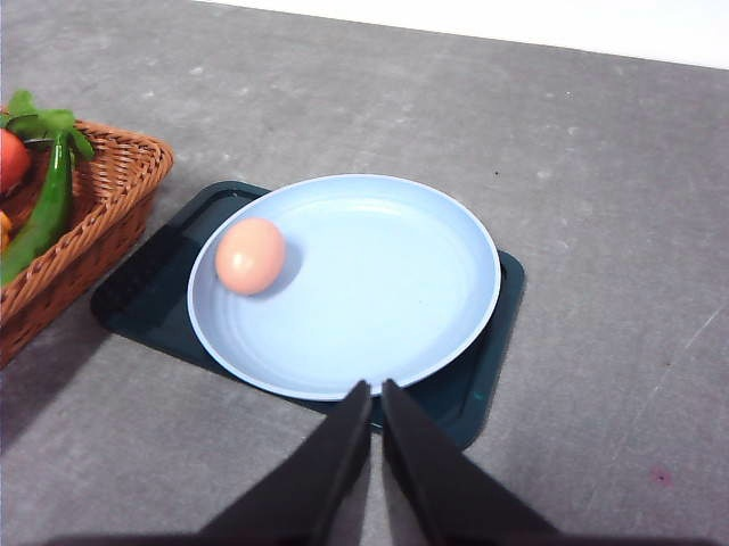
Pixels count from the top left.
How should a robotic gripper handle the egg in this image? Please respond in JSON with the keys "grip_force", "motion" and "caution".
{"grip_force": "gentle", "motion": "slow and smooth", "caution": "Avoid squeezing or dropping it, as the shell may crack if it is real."}
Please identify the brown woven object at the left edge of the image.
It is a wicker-style basket.
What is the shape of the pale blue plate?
Round
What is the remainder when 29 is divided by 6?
Five
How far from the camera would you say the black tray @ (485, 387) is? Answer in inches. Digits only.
11.8
